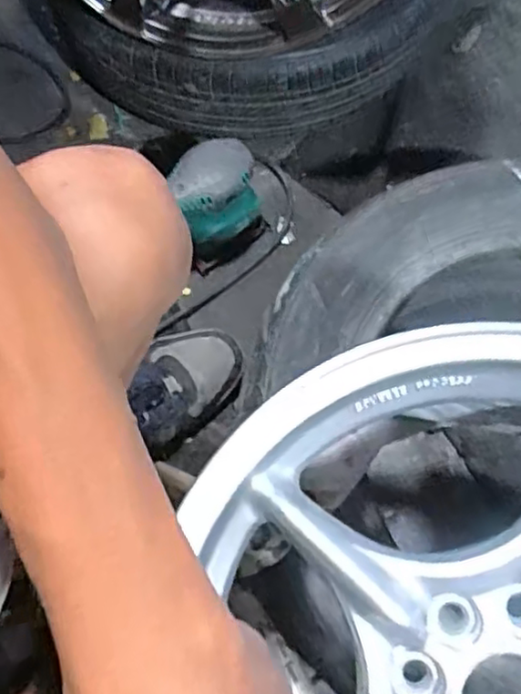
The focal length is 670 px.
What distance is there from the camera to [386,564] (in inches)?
15.93

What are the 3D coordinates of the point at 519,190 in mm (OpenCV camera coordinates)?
(248, -155, 657)

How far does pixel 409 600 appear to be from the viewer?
0.407 metres

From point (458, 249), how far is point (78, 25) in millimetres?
498

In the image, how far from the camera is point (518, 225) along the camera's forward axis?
66.2 centimetres

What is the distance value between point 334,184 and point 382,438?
419 mm

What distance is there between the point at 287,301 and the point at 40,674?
41.3 centimetres

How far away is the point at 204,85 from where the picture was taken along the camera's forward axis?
0.722 m

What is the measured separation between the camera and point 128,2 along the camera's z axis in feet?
2.243

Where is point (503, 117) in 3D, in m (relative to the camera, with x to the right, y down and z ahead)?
(0.321, -0.311, 0.892)

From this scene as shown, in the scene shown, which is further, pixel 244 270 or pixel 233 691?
pixel 244 270

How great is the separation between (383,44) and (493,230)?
0.822ft

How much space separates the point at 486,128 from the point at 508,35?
172 millimetres

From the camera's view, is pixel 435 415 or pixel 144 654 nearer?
pixel 144 654

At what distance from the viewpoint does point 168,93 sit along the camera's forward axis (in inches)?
29.36

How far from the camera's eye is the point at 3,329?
0.227m

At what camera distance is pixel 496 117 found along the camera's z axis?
0.888 m

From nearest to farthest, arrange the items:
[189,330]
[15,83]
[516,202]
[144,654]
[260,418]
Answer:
[144,654] < [260,418] < [516,202] < [189,330] < [15,83]

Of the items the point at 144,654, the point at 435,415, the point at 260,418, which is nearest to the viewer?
the point at 144,654

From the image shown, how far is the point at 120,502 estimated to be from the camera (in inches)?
8.79

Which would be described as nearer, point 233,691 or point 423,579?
point 233,691

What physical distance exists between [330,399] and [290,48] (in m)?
0.434

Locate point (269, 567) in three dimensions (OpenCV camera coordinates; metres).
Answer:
(0.005, 0.171, 0.566)
